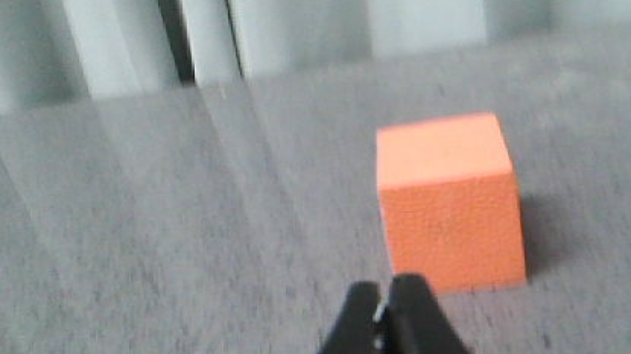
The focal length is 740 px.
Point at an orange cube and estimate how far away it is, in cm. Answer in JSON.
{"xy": [444, 170], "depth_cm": 32.7}
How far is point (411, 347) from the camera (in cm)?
9.1
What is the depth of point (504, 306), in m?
0.335
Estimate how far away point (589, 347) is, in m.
0.302
